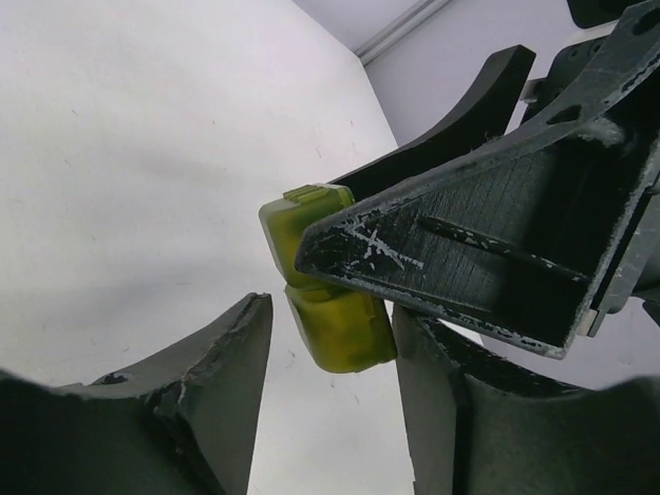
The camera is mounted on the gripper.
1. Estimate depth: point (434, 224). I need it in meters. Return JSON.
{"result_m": 0.112}
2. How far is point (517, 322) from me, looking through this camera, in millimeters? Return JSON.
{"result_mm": 122}
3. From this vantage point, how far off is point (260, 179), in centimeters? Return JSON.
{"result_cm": 34.4}
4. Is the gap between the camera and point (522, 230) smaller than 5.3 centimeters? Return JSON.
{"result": false}
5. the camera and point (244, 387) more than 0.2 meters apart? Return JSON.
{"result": false}
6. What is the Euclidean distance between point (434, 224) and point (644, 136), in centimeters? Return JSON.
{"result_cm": 5.9}
